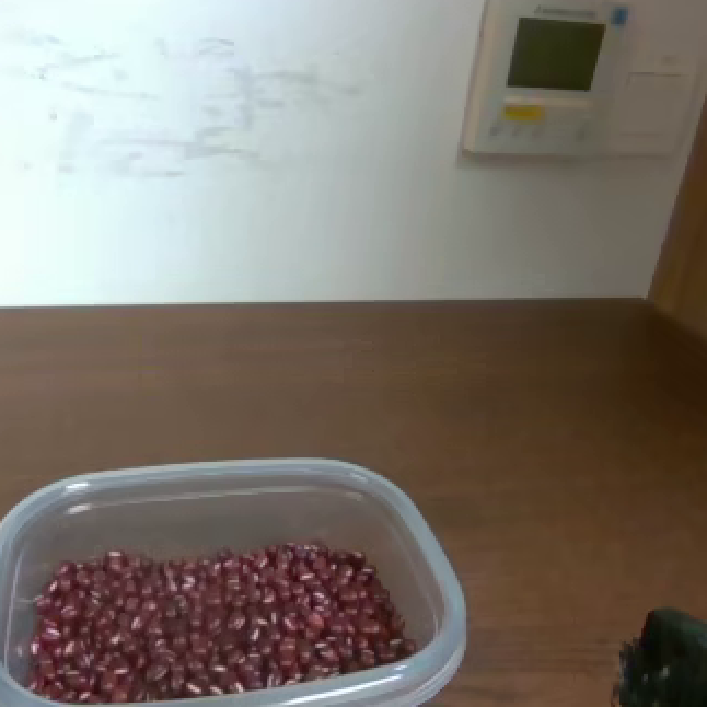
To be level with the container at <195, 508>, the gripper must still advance 17.3 centimeters.
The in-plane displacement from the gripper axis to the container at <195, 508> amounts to 4.3 centimeters to the left and 10.1 centimeters down.
